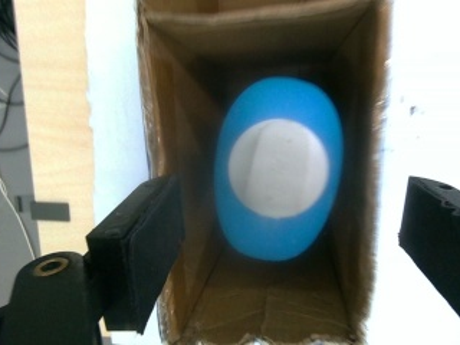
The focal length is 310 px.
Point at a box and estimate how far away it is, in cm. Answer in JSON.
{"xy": [216, 43], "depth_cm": 16.3}
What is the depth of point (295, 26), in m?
0.140
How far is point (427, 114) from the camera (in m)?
0.279
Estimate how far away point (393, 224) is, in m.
0.296
